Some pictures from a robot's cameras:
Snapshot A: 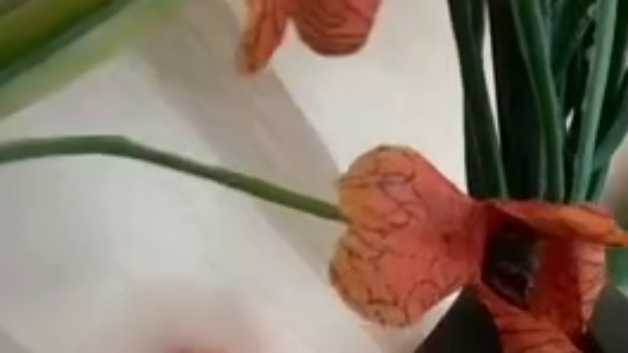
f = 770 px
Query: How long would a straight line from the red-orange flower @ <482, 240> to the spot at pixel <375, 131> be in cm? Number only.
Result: 8.0
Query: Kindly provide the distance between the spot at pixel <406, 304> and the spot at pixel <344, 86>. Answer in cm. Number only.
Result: 8.1
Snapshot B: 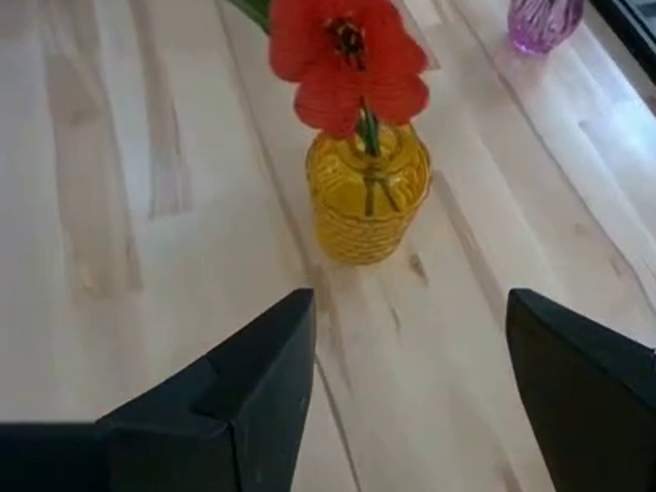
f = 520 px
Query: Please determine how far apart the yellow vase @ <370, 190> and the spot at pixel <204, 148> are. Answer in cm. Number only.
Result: 15.8
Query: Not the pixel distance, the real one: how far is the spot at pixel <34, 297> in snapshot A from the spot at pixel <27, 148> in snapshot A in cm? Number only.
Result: 3.2
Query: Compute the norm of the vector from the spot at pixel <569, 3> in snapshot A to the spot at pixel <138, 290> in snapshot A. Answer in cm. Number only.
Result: 11.4
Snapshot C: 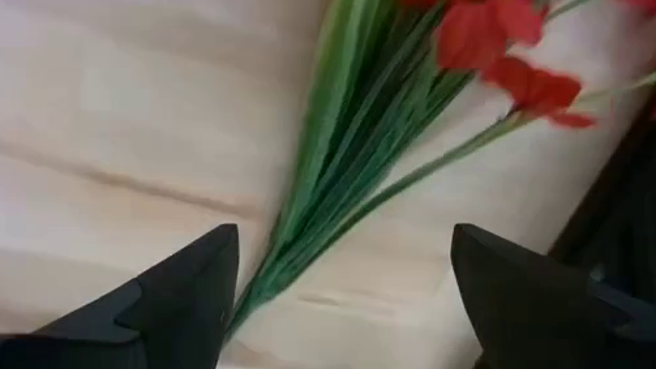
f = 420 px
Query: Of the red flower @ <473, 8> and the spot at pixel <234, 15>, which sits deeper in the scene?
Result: spot at pixel <234, 15>
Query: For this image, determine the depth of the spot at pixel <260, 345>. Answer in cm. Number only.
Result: 19.4
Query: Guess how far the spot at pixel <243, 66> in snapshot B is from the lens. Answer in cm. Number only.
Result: 42.0
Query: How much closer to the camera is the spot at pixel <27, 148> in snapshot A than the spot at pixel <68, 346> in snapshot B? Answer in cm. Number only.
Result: 16.1
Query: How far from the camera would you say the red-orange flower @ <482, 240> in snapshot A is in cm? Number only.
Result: 8.9
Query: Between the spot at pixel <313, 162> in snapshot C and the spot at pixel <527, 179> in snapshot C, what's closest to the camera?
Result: spot at pixel <313, 162> in snapshot C
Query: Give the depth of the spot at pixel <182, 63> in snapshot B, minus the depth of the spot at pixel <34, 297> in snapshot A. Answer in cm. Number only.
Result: 25.1
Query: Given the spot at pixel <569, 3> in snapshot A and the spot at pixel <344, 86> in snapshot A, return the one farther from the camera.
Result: spot at pixel <344, 86> in snapshot A
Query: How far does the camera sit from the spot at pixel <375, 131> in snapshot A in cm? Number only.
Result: 16.7
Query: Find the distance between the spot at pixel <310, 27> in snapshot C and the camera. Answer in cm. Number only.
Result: 12.8
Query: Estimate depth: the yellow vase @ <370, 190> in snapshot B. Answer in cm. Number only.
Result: 27.9
